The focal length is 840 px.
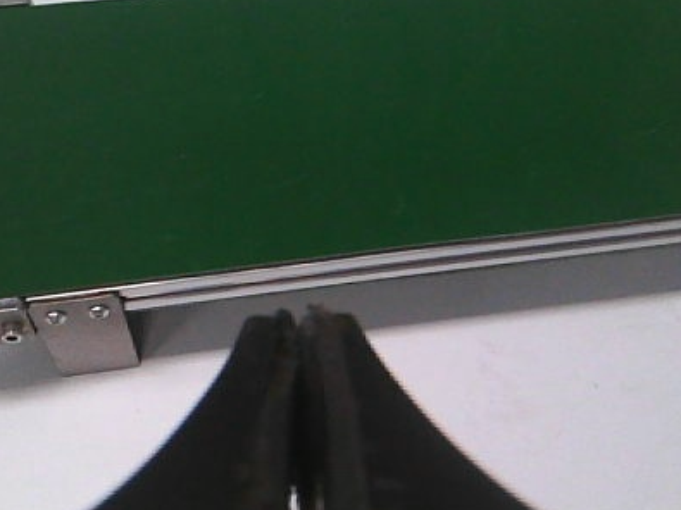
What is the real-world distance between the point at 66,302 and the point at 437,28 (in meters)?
0.206

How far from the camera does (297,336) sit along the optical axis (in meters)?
0.119

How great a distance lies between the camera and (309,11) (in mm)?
388

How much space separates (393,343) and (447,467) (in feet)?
1.016

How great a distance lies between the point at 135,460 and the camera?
35.6 centimetres

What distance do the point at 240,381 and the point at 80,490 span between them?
277 mm

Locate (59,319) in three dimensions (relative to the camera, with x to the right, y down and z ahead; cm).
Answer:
(-10.7, 2.4, 32.0)

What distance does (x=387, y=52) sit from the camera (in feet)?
1.243

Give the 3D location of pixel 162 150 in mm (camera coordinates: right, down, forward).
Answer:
(-74, -43, 345)

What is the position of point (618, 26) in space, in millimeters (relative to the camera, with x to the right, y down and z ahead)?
(130, -107, 397)

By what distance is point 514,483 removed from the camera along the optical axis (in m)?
0.364

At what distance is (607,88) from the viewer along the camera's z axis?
0.378 metres

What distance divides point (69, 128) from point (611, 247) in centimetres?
23.0

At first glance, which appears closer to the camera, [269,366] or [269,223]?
[269,366]

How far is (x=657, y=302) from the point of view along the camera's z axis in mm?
410

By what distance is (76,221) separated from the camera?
32.6 centimetres

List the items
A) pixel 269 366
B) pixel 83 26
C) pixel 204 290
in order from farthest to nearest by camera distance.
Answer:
pixel 83 26 > pixel 204 290 > pixel 269 366

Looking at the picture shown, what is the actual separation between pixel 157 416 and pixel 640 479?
0.665ft

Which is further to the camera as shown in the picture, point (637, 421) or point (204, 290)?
point (637, 421)

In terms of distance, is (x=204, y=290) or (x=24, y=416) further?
(x=24, y=416)

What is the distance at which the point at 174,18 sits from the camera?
0.380 m

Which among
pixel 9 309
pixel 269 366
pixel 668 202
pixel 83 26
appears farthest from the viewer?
pixel 83 26

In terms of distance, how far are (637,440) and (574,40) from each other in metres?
0.178
